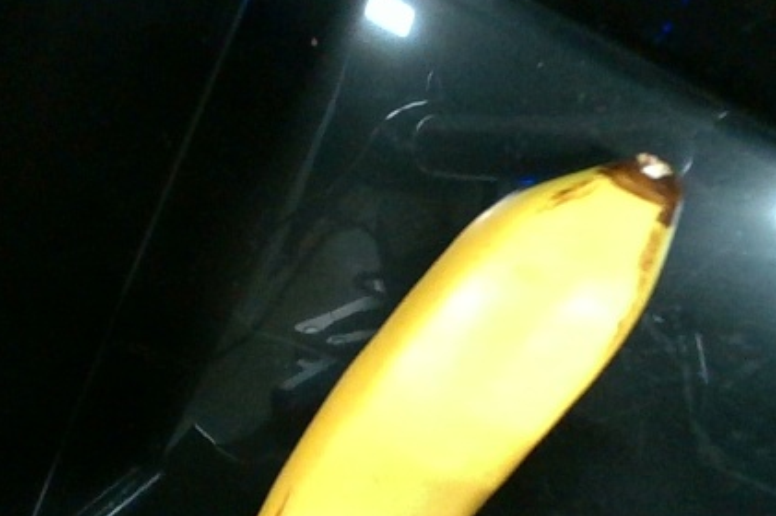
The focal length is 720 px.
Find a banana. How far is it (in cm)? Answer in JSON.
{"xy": [529, 303], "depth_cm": 11.4}
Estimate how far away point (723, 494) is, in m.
0.153
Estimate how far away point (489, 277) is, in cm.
11.7
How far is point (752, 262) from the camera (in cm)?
14.2
